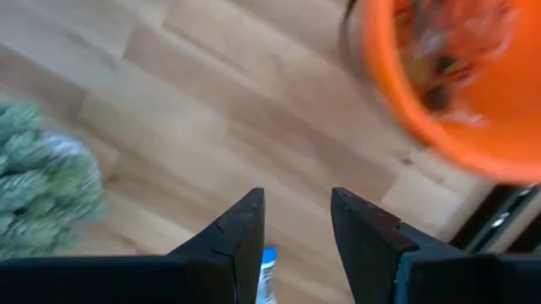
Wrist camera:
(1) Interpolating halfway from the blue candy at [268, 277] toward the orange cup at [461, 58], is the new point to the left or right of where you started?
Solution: right
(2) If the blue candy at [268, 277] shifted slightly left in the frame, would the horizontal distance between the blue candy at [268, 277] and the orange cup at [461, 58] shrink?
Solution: no
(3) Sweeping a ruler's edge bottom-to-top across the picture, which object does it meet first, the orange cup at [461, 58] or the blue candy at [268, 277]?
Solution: the blue candy
